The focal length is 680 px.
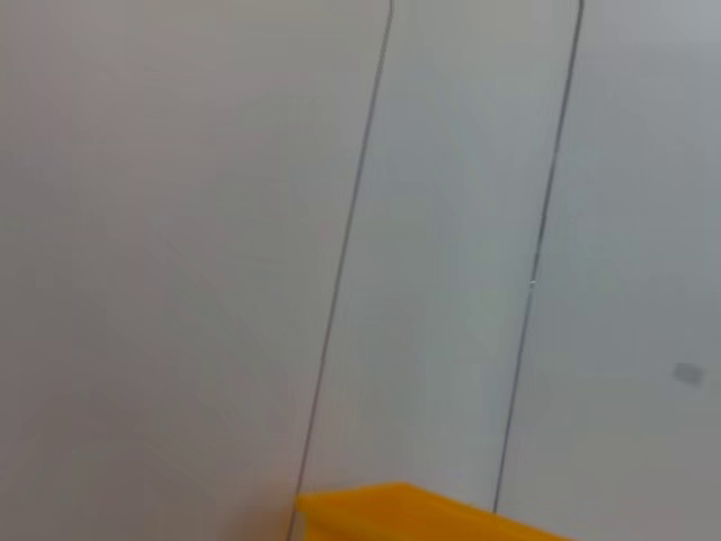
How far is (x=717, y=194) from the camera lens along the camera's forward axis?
31.17 inches

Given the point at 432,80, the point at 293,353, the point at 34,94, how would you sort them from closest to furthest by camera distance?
the point at 34,94 → the point at 293,353 → the point at 432,80

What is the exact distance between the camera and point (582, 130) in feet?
2.917

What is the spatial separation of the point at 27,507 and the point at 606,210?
0.717 metres

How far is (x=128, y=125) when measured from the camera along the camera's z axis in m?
0.407

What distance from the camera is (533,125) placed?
32.89 inches

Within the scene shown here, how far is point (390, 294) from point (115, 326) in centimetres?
28.7

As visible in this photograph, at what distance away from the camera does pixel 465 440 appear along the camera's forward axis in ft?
2.621

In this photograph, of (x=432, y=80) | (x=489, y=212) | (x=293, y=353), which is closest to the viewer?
(x=293, y=353)

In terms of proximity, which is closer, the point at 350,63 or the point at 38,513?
the point at 38,513

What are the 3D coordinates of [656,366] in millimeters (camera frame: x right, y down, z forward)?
(352, 109, 804)

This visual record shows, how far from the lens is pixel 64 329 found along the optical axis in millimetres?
397

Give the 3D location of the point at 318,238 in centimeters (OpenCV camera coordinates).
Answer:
(-2.8, -2.8, 55.6)

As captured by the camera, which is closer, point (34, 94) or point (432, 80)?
point (34, 94)

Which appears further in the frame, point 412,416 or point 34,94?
point 412,416

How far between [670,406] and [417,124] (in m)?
0.445

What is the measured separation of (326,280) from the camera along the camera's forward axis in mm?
570

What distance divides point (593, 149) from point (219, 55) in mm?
582

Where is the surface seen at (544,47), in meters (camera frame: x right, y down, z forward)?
(0.228, -0.268, 0.823)

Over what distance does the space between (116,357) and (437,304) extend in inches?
14.66

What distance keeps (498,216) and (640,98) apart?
0.247 metres

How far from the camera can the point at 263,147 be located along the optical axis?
1.615 feet

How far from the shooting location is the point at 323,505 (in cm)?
49.0
